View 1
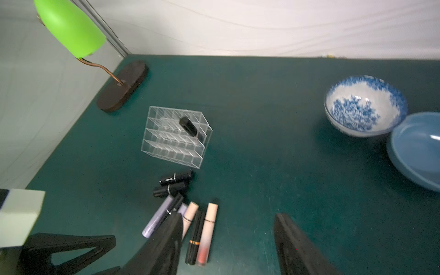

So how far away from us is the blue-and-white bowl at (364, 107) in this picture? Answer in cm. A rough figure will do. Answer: around 31 cm
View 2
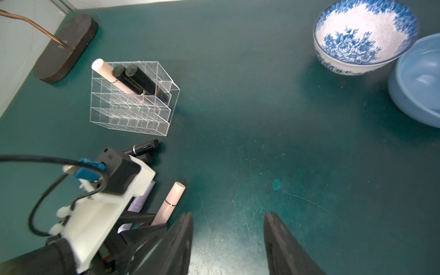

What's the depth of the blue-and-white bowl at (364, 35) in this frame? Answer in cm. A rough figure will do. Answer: around 24 cm
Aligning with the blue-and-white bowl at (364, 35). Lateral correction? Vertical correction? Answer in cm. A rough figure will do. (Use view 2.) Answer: 22 cm to the right and 11 cm up
